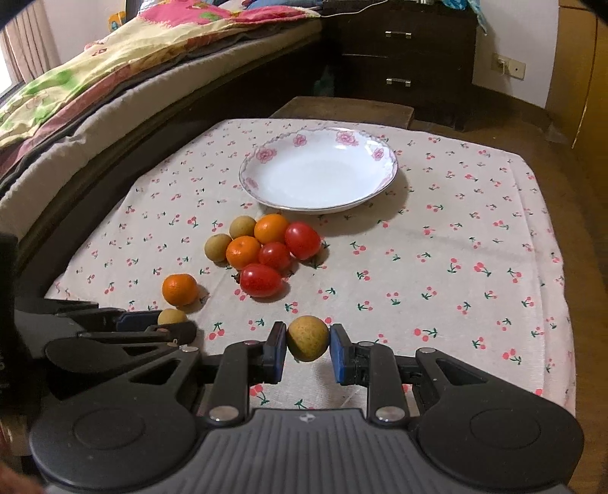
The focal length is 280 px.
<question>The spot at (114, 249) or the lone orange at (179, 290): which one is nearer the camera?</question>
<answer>The lone orange at (179, 290).</answer>
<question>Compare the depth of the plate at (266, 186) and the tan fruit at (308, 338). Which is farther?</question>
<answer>The plate.</answer>
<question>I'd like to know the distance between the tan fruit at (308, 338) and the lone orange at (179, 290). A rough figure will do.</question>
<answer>155 millimetres.</answer>
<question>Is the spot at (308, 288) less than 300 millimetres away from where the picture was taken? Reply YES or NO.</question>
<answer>YES.</answer>
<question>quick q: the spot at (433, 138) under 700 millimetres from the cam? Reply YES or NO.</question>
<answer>YES.</answer>
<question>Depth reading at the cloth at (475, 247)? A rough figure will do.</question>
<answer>252 millimetres.</answer>
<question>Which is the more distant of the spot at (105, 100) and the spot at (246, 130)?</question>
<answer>The spot at (246, 130).</answer>
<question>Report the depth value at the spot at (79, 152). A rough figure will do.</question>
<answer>294 millimetres.</answer>
